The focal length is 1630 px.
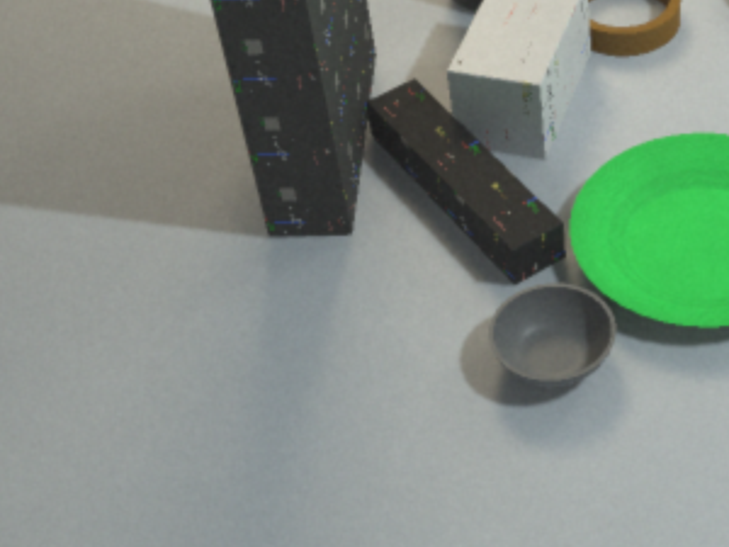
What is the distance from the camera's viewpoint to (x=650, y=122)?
4.016 feet

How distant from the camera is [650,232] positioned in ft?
3.745

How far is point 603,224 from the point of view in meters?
1.142

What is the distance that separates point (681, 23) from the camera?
4.263 ft

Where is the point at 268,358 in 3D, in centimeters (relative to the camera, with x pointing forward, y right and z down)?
(111.6, -6.3, 5.7)

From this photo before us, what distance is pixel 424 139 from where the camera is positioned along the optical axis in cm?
119.0

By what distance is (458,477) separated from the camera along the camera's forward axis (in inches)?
40.46

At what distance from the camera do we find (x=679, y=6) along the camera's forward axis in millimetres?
1278

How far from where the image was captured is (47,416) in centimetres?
110.8

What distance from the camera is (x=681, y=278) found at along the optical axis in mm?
1108
